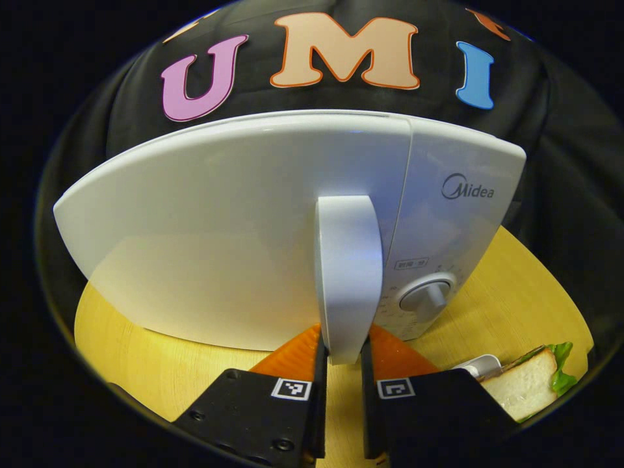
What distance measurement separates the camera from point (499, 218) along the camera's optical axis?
0.265 feet

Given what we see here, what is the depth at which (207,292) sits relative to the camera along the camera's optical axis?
0.13 meters

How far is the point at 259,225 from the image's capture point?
9.1 cm

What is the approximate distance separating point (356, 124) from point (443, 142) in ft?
0.12

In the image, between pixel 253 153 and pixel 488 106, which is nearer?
pixel 253 153

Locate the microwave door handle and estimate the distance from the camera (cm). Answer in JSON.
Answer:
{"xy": [347, 273], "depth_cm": 6.6}

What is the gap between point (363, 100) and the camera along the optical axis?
1.236ft

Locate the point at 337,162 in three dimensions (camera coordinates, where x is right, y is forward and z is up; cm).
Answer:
(0.9, 7.2, 3.0)

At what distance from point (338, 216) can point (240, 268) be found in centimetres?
6.7

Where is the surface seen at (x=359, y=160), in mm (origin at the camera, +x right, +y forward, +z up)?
(17, 71, 31)

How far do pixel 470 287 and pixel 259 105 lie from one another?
607mm

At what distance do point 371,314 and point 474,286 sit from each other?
28.4 cm

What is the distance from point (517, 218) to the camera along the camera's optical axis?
48.2 cm

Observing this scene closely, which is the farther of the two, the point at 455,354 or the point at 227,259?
the point at 455,354

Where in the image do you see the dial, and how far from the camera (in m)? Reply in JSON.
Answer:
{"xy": [426, 296], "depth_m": 0.111}

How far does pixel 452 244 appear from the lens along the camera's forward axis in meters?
0.09

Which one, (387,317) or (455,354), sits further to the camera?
(455,354)

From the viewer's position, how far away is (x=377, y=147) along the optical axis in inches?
2.62

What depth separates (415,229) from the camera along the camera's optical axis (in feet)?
0.29
